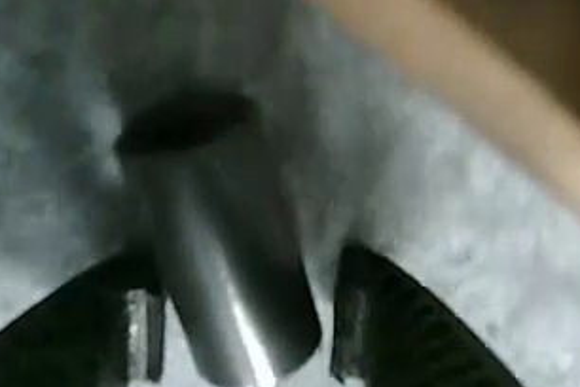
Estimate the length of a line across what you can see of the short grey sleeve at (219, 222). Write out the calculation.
Physical size ~ 4.2 cm
Endpoints: (172, 91), (277, 384)
Apparent size = sqrt((277 - 172)**2 + (384 - 91)**2) = 311 px
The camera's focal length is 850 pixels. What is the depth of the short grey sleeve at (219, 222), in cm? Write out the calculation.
Depth = focal length * physical size / apparent size = 850 * 4.2 / 311 = 11.5 cm
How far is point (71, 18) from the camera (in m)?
0.116
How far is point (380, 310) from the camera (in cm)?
11.1
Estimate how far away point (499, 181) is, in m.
0.130
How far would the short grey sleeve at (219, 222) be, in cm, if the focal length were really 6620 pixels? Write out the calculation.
Depth = focal length * physical size / apparent size = 6620 * 4.2 / 311 = 89.4 cm
